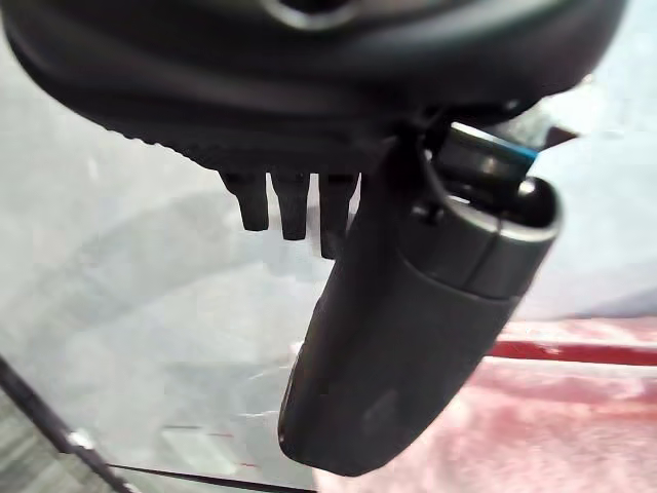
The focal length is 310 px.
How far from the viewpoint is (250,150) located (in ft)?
0.21

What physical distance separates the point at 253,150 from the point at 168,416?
432 millimetres

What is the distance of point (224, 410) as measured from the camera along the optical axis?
0.33 m

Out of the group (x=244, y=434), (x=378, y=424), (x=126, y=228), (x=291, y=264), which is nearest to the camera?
(x=378, y=424)

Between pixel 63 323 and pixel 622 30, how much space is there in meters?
0.54

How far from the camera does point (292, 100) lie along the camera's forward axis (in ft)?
0.15

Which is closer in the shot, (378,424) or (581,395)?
(378,424)

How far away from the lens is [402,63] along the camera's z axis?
0.132 ft

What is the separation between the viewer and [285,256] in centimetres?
21.5

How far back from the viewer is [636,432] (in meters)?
0.14

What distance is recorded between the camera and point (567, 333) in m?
0.16

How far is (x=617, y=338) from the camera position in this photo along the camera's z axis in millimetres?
156

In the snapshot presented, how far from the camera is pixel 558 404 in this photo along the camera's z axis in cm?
15.8

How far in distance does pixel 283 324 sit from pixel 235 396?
0.13 metres

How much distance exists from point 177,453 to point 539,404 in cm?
46.2

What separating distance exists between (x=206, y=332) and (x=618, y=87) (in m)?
0.31

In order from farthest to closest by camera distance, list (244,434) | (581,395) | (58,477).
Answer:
(58,477), (244,434), (581,395)

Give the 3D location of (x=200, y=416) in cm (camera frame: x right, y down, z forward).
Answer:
(-14.8, 18.3, 35.9)

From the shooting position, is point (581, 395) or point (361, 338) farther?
point (581, 395)

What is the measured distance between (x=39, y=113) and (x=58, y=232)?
0.11 meters

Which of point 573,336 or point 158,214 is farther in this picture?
point 158,214

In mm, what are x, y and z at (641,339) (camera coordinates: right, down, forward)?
(155, 40, 152)

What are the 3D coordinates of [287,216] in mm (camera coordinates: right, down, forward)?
(-21, -21, 157)
